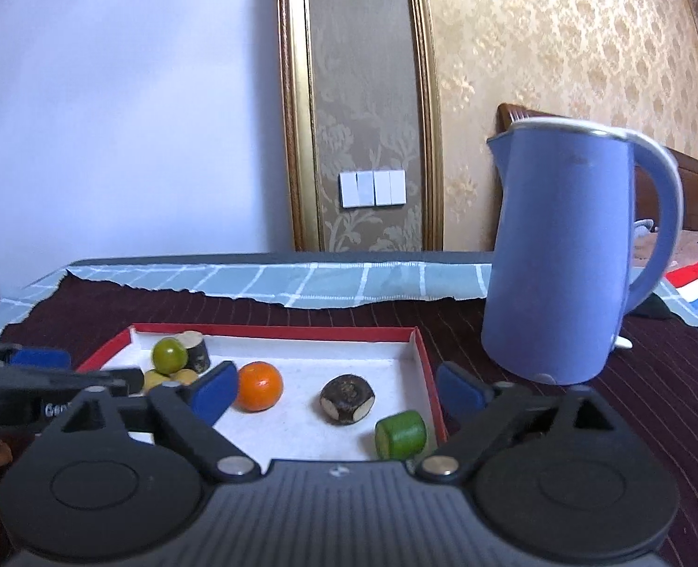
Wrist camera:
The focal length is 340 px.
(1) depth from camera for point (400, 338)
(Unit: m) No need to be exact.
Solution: 0.33 m.
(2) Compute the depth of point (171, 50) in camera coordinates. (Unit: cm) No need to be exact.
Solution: 74 cm.
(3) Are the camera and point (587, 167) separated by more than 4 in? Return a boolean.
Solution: True
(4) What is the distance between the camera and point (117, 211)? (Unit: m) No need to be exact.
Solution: 0.88 m.
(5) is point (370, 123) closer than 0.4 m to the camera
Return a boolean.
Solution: False
